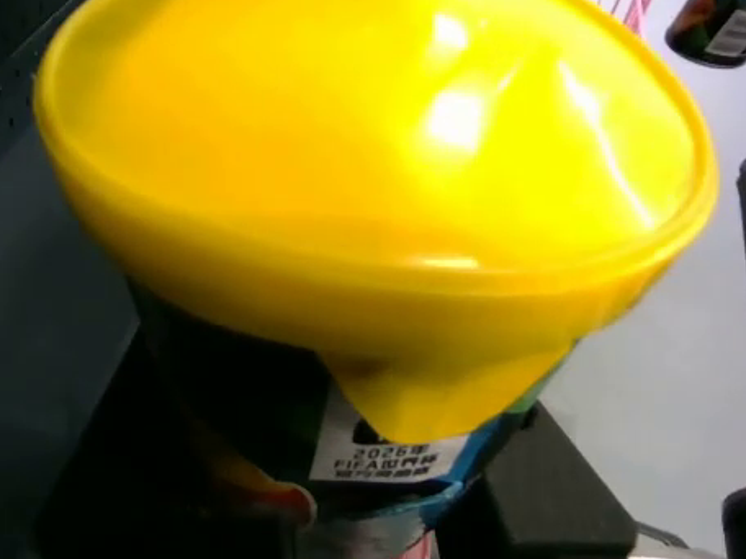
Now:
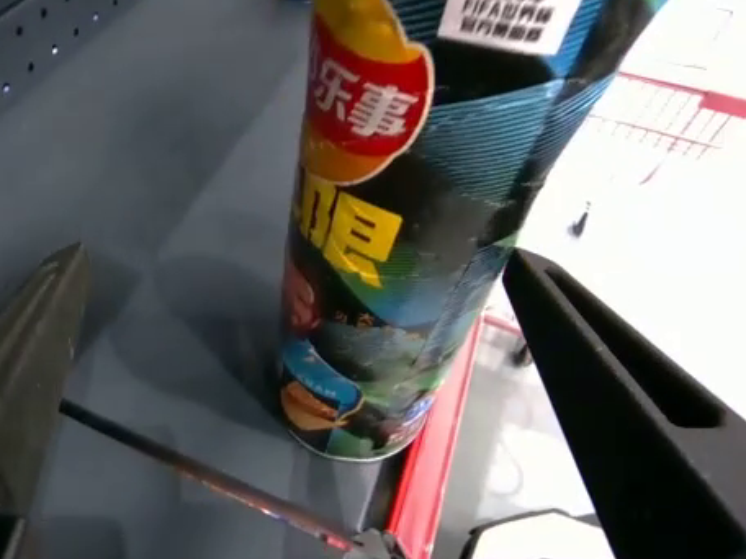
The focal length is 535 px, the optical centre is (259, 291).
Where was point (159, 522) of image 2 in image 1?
out of view
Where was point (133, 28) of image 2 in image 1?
[36, 140]
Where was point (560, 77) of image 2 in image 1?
moved
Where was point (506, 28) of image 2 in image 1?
moved
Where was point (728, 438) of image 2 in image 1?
on the gripper
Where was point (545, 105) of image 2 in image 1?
moved
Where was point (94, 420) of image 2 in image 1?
out of view
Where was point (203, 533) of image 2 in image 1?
out of view
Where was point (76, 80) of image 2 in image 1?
out of view
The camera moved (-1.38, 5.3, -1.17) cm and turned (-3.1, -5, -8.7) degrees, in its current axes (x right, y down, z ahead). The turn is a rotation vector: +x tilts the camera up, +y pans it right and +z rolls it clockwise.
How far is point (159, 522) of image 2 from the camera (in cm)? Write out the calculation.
Match in image 1: out of view, so can't triangulate
Estimated depth ≈ 20.6 cm
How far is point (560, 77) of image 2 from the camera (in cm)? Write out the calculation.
Match in image 1: it moved, so can't triangulate
Estimated depth ≈ 8.8 cm
